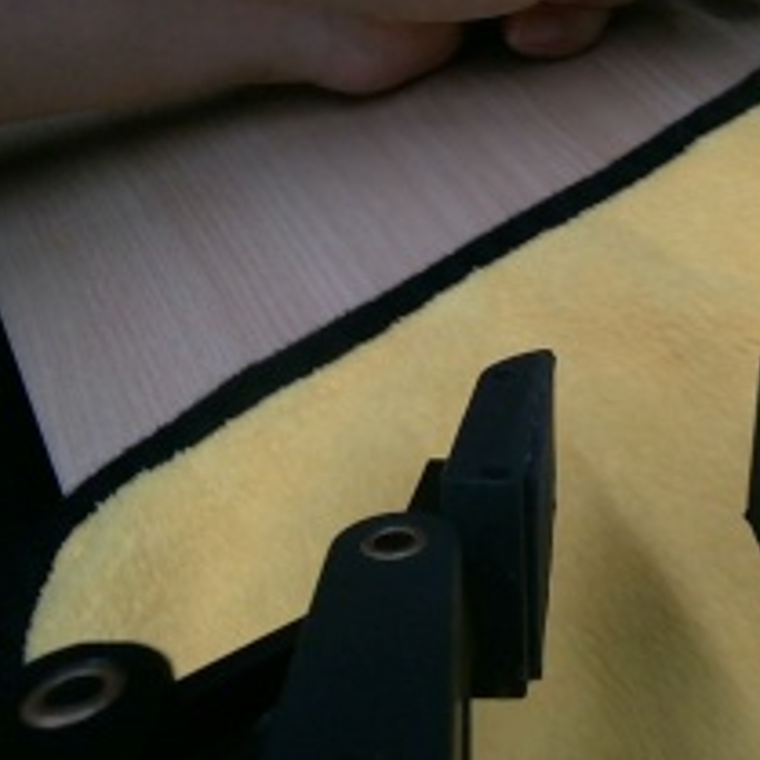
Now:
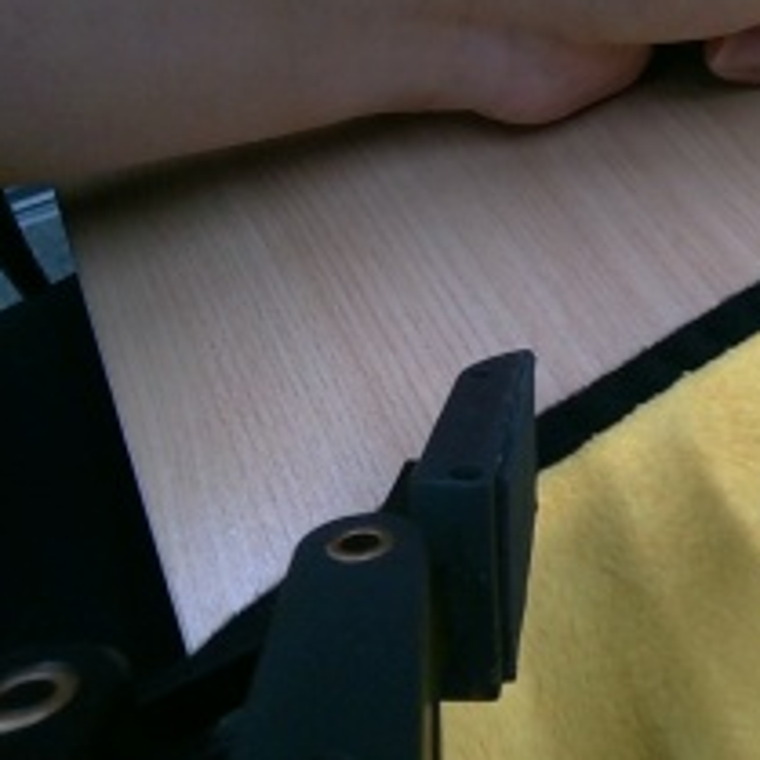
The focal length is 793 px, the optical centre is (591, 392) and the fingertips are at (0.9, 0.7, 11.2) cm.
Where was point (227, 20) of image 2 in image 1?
[85, 2]
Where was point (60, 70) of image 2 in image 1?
out of view
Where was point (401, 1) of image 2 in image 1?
out of view
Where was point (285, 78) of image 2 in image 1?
[142, 53]
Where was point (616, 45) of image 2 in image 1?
[416, 23]
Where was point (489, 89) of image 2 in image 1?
[315, 60]
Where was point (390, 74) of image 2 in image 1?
[227, 48]
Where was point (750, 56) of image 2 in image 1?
[539, 33]
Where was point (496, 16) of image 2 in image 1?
out of view
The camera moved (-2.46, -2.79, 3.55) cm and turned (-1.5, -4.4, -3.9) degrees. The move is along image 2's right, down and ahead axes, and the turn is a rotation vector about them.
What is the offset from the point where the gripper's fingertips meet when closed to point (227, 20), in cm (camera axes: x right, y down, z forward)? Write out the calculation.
Same point in image 1: (85, 2)
Lens distortion: small
With the camera's turn undone = (85, 2) rotated by (1.5, 4.4, 3.9) degrees = (188, -37)
Disparity in y = -37 - 20 = -57 px
Pixels from centre = -37 - 392 = -429 px
Depth = (focal length · move down - pixels from centre · move ahead) / disparity = (793 · (-2.79) - (-429) · 3.55) / (-57) = (-2212.47 - (-1522.95)) / (-57) = -689.52 / (-57) = 12.1 cm
Right of the camera = (x - centre x) · depth / focal length = (227 - 591) · 12.1 / 793 = -5.6 cm
Down from the camera = (y - centre y) · depth / focal length = (20 - 392) · 12.1 / 793 = -5.7 cm
Offset = (right, down, depth) - fingertips = (-5.6, -5.7, 12.1) - (0.9, 0.7, 11.2) = (-6.5, -6.4, 0.9) cm
Between the fingers? no
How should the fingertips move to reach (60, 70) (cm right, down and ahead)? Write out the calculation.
Same point in image 1: out of view, so can't triangulate
Estimated depth ≈ 12.4 cm
Right of the camera = (x - centre x) · depth / focal length = (60 - 591) · 12.4 / 793 = -8.3 cm
Down from the camera = (y - centre y) · depth / focal length = (70 - 392) · 12.4 / 793 = -5.0 cm
Offset = (right, down, depth) - fingertips = (-8.3, -5.0, 12.4) - (0.9, 0.7, 11.2) = (-9.2, -5.7, 1.2) cm
Between the fingers? no
